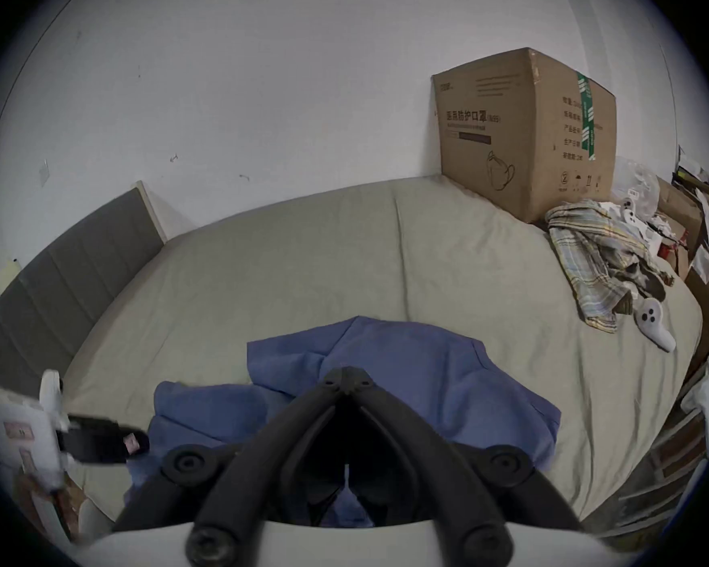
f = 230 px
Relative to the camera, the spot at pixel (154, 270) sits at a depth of sixty-seven centimetres.
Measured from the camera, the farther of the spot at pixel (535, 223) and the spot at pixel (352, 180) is the spot at pixel (352, 180).
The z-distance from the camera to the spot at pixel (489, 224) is fifty-three centimetres.
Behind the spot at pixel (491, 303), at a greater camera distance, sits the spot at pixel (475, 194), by thirty-eight centimetres.
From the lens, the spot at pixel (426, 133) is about eighty-seven centimetres away.
